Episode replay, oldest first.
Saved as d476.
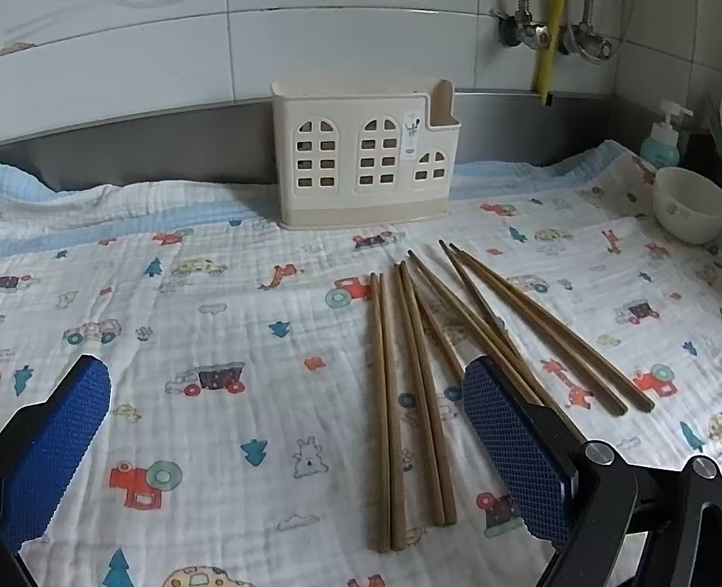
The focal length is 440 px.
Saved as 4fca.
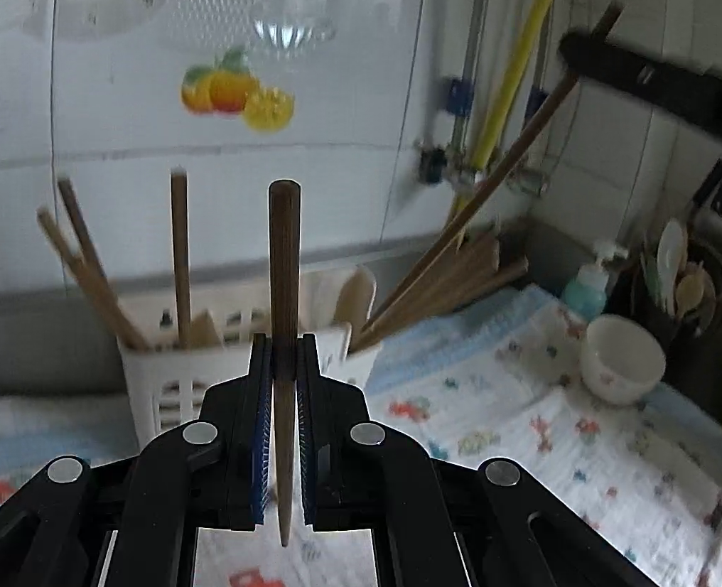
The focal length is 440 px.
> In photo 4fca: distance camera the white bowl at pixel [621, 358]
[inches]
21 in.
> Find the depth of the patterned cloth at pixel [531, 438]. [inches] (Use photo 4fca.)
17 in.
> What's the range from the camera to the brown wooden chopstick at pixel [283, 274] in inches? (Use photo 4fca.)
4 in.
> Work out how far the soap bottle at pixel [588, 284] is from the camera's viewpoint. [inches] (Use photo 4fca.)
22 in.
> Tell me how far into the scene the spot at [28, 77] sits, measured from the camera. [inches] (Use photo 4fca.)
8 in.
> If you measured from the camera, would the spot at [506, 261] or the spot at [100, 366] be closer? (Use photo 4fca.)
The spot at [100, 366].
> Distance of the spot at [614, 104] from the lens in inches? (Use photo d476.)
25 in.
